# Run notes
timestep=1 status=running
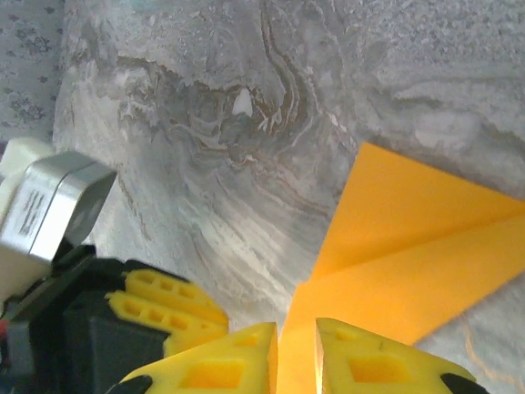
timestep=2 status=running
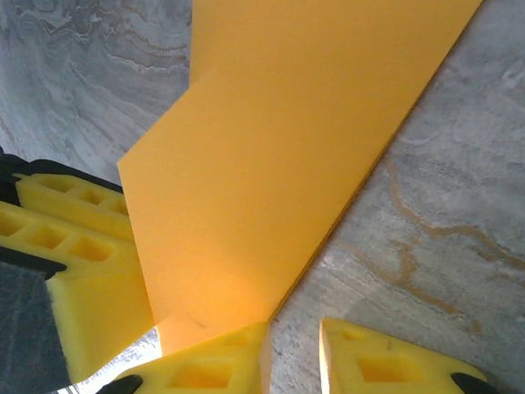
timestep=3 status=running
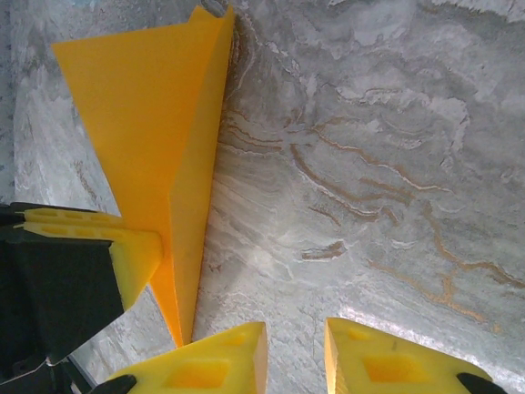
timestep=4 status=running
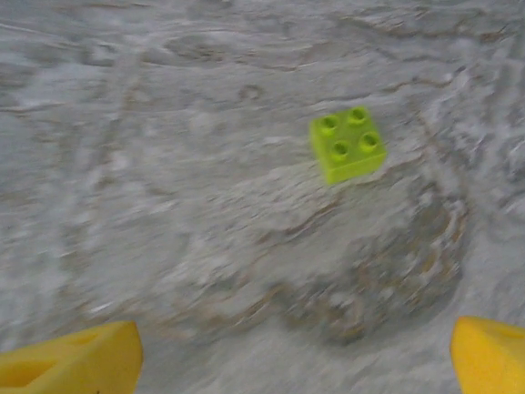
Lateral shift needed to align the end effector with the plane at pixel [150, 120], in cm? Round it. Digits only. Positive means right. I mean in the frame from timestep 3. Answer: -7
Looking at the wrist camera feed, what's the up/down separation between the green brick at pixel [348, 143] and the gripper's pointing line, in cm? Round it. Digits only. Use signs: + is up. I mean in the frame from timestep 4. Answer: 2
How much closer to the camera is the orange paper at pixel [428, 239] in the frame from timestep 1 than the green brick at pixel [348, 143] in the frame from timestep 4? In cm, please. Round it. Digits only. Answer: 4
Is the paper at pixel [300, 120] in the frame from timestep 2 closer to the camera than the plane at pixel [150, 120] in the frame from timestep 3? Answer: yep
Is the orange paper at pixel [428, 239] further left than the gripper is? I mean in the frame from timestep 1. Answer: nope
